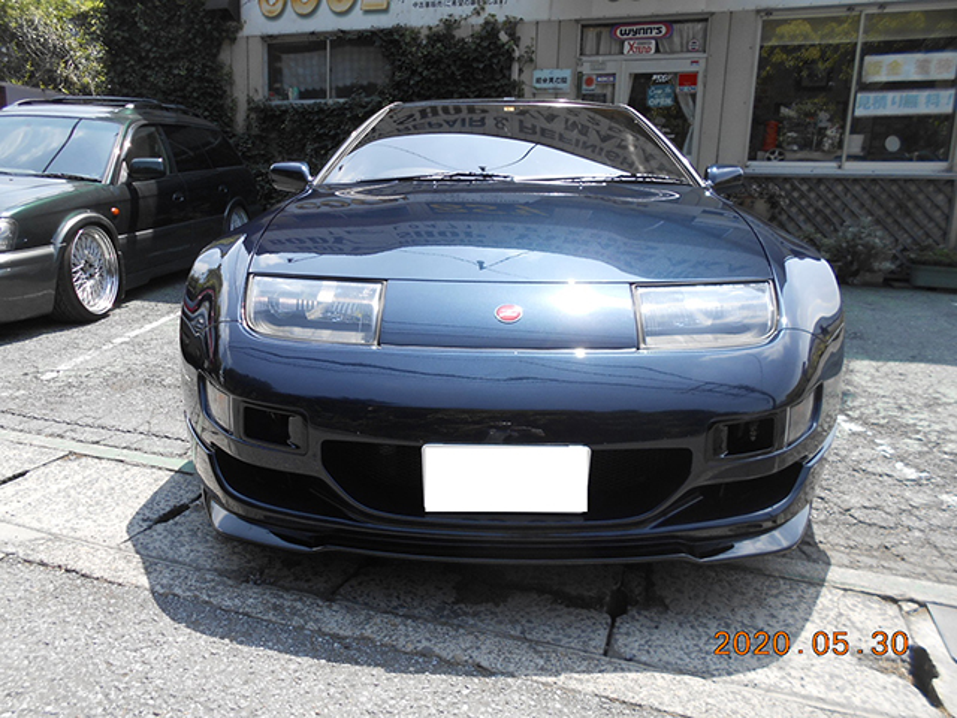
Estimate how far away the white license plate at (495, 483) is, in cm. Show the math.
Edge pixels: (422, 479), (589, 480)
Physical size ≈ 33.2 cm
Size in pixels = √((589 − 422)² + (480 − 479)²) = 167 px
Focal length ≈ 720 px
Distance = focal length × physical size ÷ size in pixels = 720 × 33.2 ÷ 167 = 143.1 cm
